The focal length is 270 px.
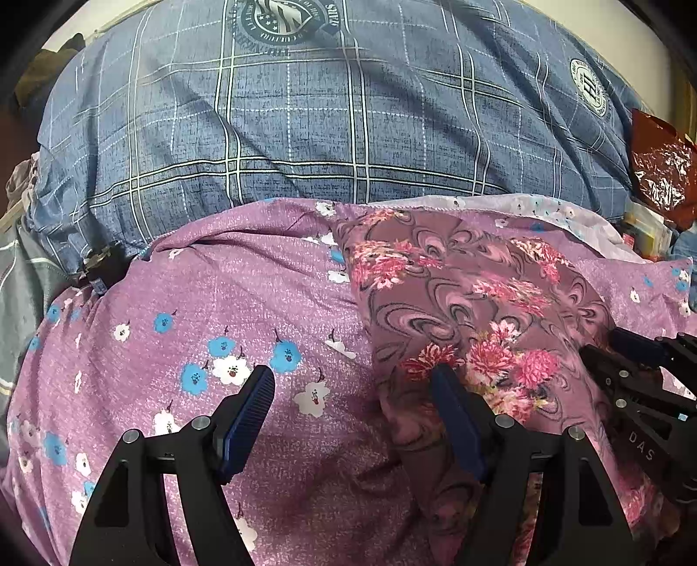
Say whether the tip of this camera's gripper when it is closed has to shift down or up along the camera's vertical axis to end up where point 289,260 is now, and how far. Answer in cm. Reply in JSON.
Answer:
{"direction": "up", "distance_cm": 7.1}

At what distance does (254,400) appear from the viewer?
0.290ft

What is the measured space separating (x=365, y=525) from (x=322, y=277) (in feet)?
0.654

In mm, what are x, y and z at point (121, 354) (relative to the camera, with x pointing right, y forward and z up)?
(-209, 176, -52)

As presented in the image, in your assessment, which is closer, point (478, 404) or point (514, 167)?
point (478, 404)

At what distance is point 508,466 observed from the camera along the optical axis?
5.1 cm

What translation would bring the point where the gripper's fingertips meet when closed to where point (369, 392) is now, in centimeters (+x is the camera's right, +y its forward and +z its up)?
(1.2, 2.9, -2.4)

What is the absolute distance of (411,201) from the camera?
12.15 inches

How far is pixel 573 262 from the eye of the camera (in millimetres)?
246

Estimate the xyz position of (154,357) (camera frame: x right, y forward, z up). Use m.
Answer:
(-0.163, 0.177, -0.050)

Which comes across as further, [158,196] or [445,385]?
[158,196]

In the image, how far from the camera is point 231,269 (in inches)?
9.80

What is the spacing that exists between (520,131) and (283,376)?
0.438m

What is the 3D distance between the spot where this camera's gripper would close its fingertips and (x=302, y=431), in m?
0.054

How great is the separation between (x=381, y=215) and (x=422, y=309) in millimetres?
116

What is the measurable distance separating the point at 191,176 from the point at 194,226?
0.066m

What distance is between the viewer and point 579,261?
24.7 centimetres

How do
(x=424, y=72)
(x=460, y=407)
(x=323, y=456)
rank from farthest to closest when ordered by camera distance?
(x=424, y=72), (x=323, y=456), (x=460, y=407)

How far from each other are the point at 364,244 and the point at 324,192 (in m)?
0.131

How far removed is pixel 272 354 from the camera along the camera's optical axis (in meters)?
0.183

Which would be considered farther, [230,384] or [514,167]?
[514,167]

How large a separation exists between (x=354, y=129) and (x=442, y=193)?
0.462ft

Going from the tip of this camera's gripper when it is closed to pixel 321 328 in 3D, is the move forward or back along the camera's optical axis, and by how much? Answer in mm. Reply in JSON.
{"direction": "forward", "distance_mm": 71}

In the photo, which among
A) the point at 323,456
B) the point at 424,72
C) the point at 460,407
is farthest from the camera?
the point at 424,72

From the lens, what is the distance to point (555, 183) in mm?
320

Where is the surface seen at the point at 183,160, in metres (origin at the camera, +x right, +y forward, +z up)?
(-0.207, 0.255, 0.170)

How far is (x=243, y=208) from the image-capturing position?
0.268m
